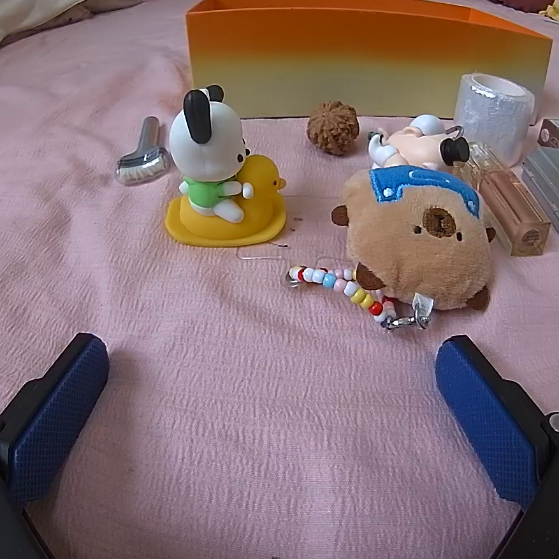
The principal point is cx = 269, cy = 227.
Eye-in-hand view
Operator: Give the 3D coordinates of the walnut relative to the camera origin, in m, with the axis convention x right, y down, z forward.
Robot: (0.032, -0.048, 0.185)
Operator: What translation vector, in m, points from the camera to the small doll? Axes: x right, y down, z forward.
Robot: (0.064, -0.037, 0.154)
